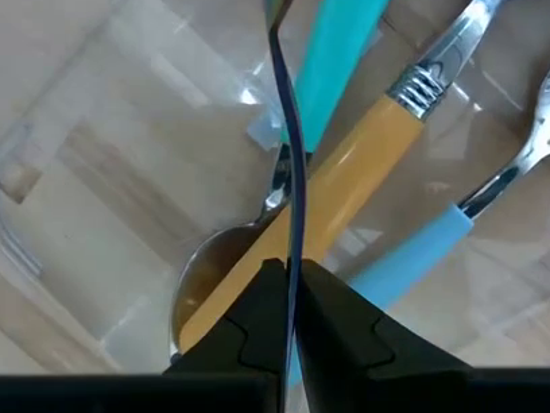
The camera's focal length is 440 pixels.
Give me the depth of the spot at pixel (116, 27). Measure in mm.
125mm
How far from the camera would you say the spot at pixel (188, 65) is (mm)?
125mm
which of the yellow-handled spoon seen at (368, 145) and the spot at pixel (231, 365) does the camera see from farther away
the yellow-handled spoon seen at (368, 145)
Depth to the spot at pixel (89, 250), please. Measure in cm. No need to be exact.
15cm
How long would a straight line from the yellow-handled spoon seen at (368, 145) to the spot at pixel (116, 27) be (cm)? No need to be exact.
8cm
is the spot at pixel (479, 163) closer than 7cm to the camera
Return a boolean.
false
